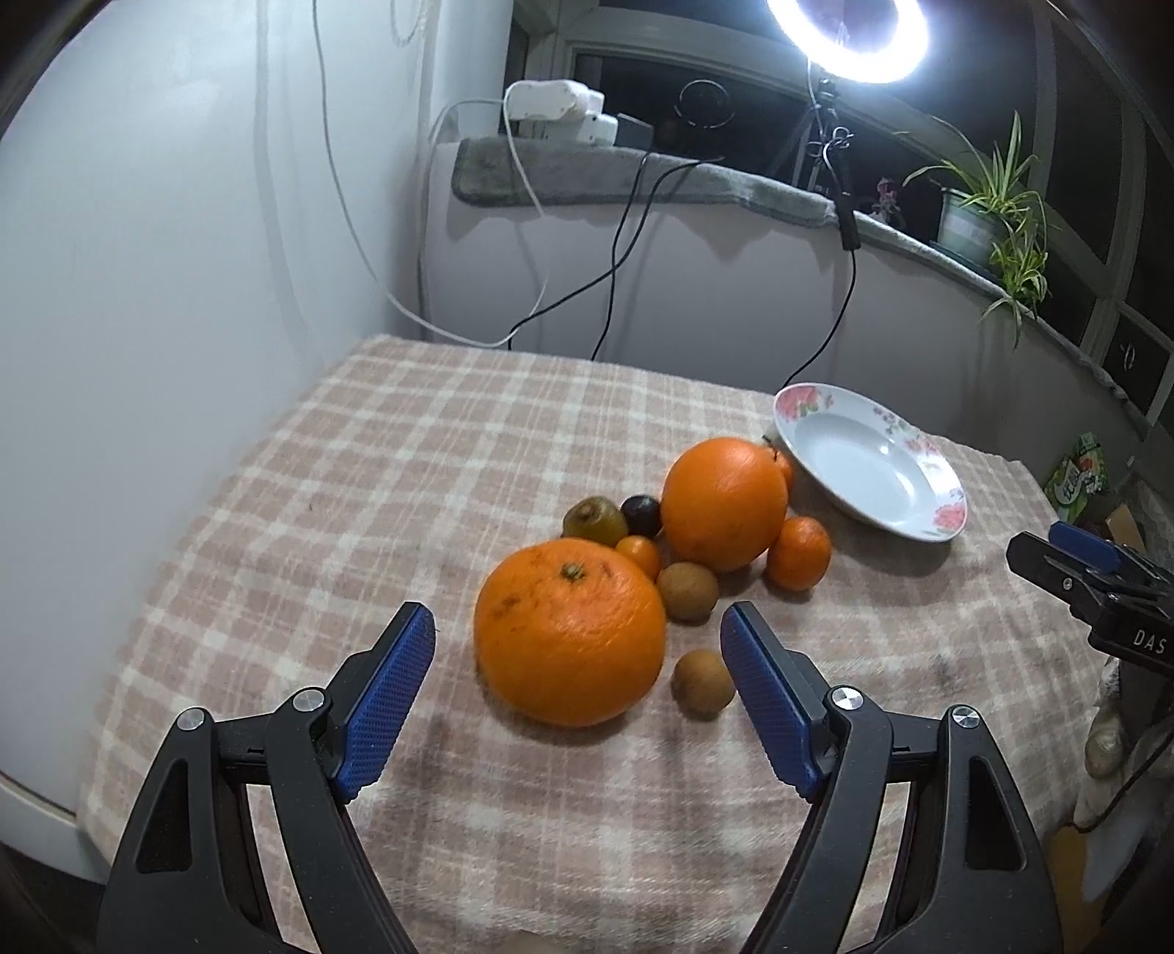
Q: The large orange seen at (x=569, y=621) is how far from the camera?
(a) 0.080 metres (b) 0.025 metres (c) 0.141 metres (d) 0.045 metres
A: (c) 0.141 metres
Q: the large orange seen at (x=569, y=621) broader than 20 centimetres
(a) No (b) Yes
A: (a) No
